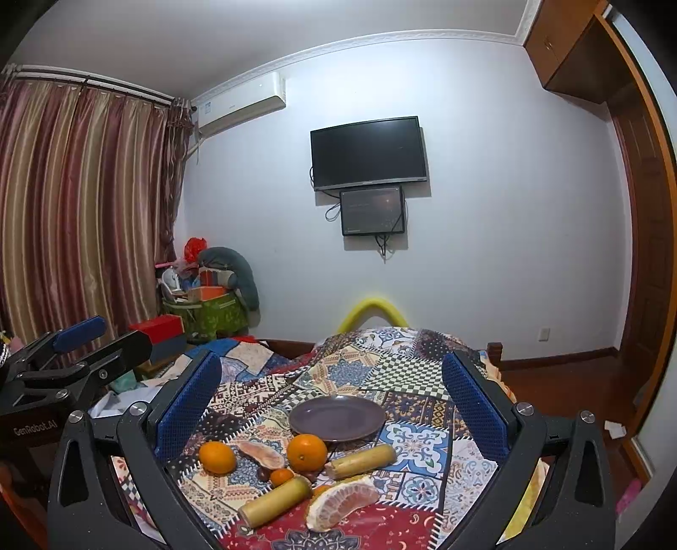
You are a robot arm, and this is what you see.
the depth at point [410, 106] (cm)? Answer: 140 cm
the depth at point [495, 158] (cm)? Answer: 129 cm
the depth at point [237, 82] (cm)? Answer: 172 cm
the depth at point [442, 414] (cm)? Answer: 46 cm
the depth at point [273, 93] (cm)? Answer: 153 cm
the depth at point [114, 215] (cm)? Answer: 140 cm
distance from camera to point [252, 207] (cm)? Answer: 188 cm
